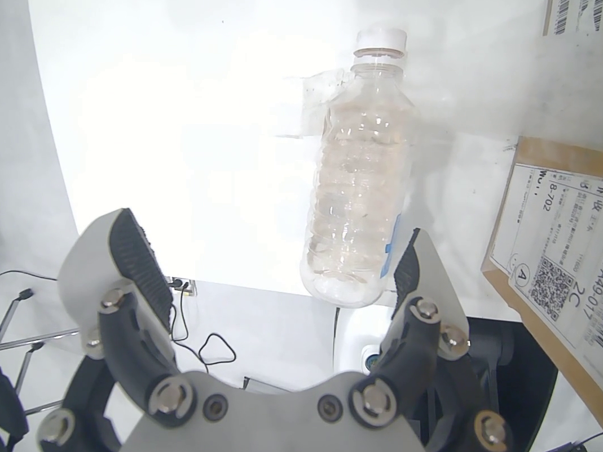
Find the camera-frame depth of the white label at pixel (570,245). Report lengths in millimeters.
129
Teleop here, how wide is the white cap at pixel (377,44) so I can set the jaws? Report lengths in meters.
0.018
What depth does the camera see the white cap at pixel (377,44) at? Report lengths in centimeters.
14.8
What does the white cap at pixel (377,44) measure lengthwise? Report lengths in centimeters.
2.7
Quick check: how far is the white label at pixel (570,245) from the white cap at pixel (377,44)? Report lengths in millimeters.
149
